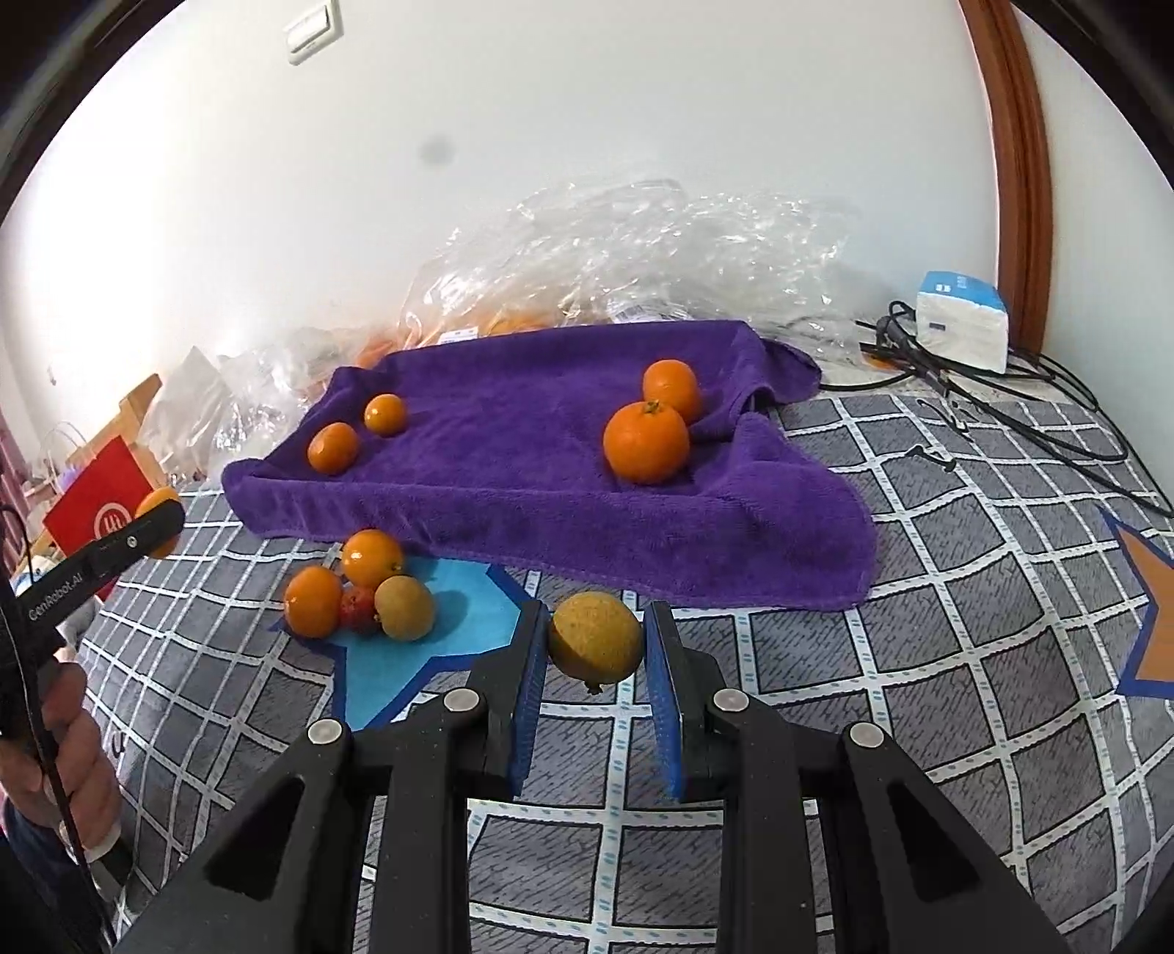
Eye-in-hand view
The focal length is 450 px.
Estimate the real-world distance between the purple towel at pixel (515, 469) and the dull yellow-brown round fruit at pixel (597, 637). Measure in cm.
roughly 16.5 cm
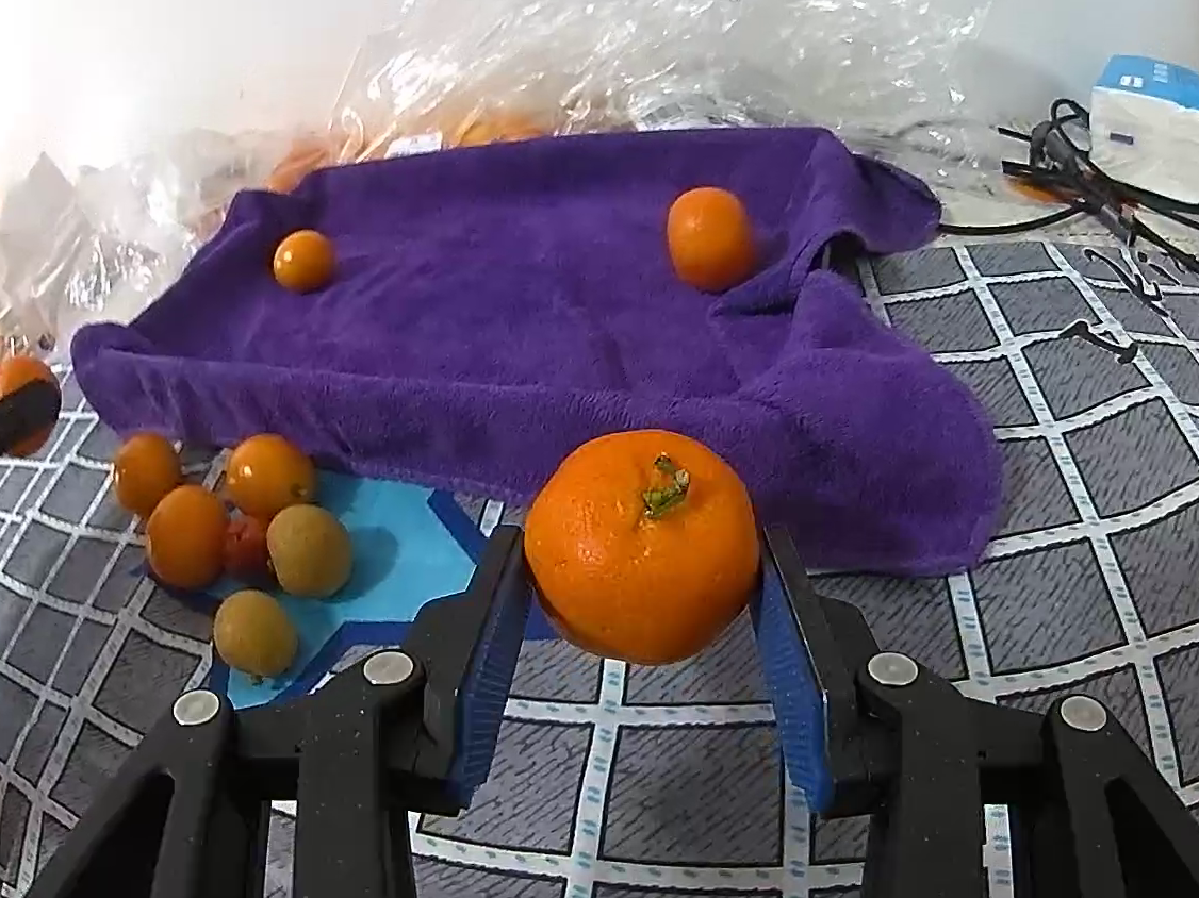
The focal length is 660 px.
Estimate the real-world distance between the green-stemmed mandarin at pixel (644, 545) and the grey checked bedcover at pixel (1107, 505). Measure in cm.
roughly 13.7 cm
